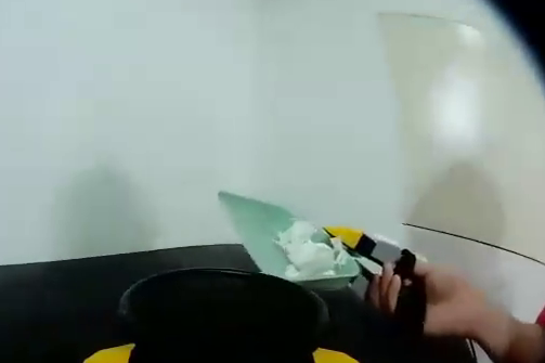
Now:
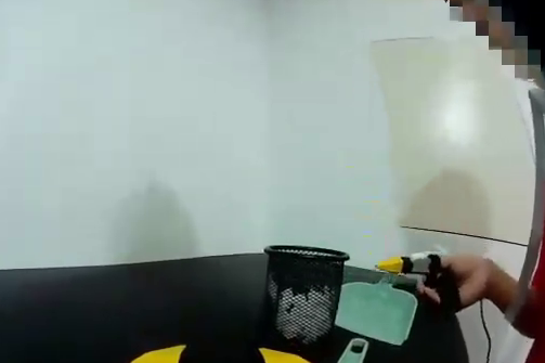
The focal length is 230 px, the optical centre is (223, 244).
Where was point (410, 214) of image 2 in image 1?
[415, 211]
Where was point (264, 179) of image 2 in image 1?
[245, 158]
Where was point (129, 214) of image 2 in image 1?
[74, 198]
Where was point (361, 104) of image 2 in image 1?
[363, 78]
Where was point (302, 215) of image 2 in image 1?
[287, 202]
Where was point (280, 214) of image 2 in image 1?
[260, 199]
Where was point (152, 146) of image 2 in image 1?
[104, 118]
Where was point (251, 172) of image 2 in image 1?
[229, 150]
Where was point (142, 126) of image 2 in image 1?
[94, 95]
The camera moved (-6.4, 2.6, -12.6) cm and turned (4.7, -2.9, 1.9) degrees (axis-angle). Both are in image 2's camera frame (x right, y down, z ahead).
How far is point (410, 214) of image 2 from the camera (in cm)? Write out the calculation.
Same point in image 1: (415, 211)
Lens distortion: too large to triangulate
Estimated depth ≈ 53.0 cm
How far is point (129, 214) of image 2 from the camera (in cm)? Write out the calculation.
Same point in image 1: (74, 198)
Lens distortion: too large to triangulate
Estimated depth ≈ 58.9 cm
